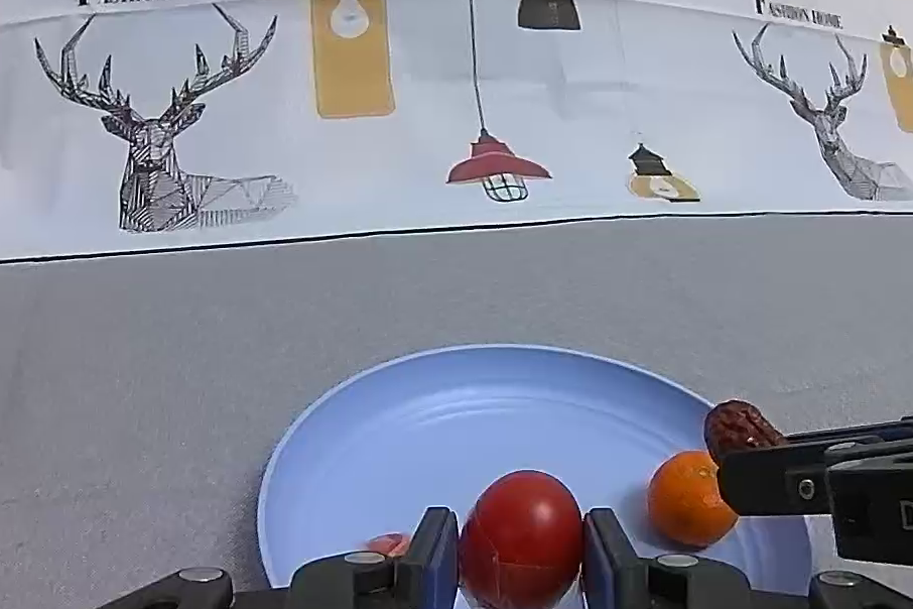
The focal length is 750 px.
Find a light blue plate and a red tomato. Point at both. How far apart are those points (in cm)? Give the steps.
Light blue plate: pixel (414, 433), depth: about 30.5 cm
Red tomato: pixel (521, 551), depth: about 14.0 cm
Offset in the image plane: about 4.5 cm
Depth offset = 30.5 - 14.0 = 16.5 cm
Total distance = sqrt(offset in the image plane^2 + depth offset^2) = sqrt(4.5^2 + 16.5^2) = 17.1 cm
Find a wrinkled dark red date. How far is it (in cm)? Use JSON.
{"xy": [734, 428], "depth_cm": 21.6}
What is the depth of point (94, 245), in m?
0.412
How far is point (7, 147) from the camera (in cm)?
44.5
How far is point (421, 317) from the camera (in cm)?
39.6
